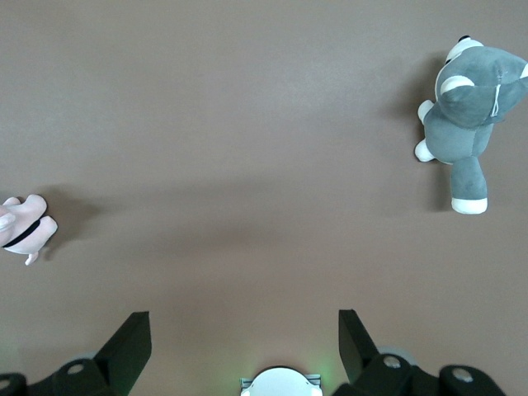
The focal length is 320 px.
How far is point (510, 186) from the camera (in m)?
0.616
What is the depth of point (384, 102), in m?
0.594
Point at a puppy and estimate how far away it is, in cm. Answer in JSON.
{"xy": [25, 224], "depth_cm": 60.5}
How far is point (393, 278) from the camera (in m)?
0.669
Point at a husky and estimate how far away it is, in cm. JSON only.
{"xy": [470, 108], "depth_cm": 45.8}
